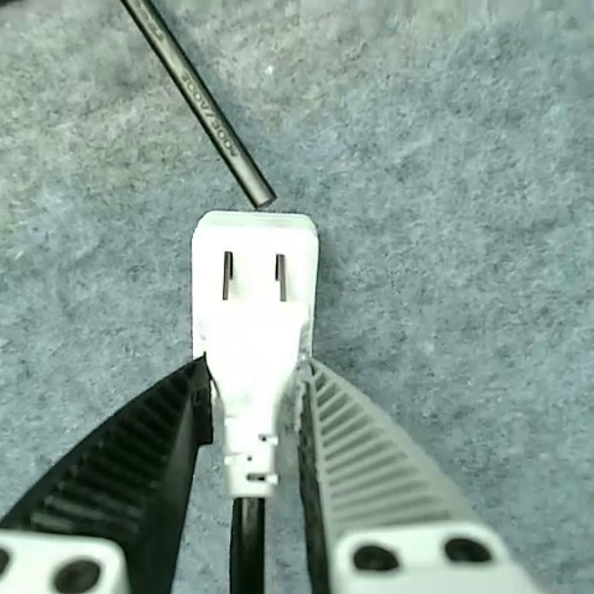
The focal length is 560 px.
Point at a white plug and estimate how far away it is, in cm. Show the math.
Pixel: (255, 298)
Edge pixels: (255, 213), (255, 498)
Apparent size = 498 - 213 = 285 px
Actual size ≈ 6.4 cm
Depth = focal length * actual size / apparent size = 560 * 6.4 / 285 = 12.6 cm
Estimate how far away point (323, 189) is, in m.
0.145
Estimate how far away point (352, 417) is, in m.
0.109
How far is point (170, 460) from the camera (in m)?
0.100
